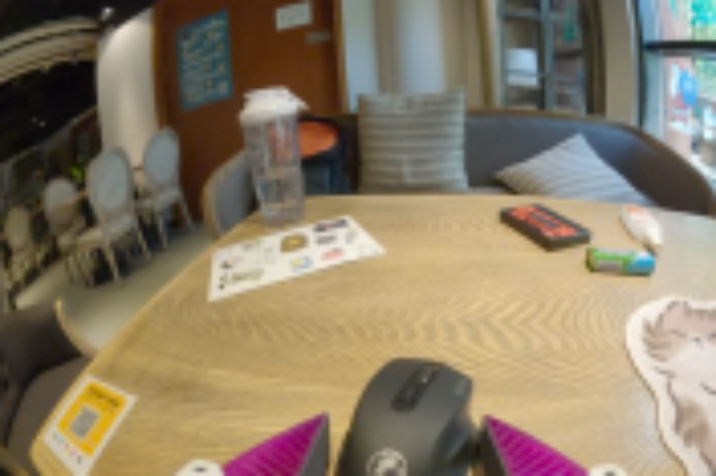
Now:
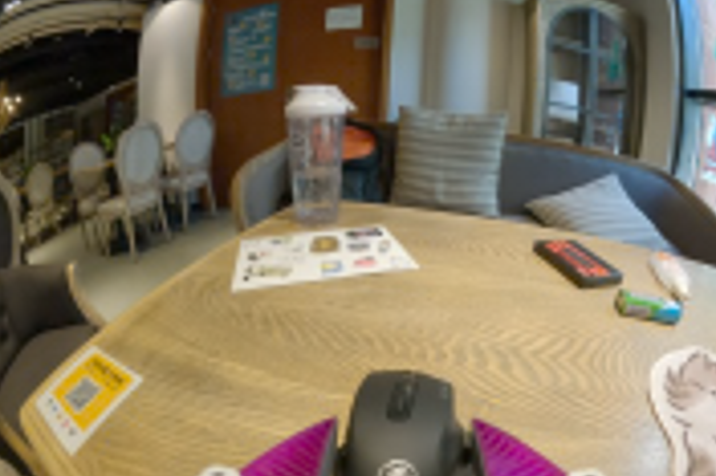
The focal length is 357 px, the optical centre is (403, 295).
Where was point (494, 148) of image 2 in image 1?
[456, 124]
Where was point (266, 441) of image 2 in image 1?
[253, 438]
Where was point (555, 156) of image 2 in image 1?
[519, 124]
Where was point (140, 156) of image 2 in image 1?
[110, 183]
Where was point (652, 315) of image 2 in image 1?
[625, 269]
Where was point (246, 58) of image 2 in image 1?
[201, 70]
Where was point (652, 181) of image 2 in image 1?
[620, 136]
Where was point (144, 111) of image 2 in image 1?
[108, 138]
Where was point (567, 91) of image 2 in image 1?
[524, 58]
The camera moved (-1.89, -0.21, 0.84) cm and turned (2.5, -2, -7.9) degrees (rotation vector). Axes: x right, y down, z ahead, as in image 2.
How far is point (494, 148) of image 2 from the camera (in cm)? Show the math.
Match in image 1: (456, 124)
Lens distortion: too large to triangulate
Estimated depth ≈ 129.0 cm
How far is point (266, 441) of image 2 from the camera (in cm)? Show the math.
Match in image 1: (253, 438)
Lens distortion: too large to triangulate
Estimated depth ≈ 20.1 cm
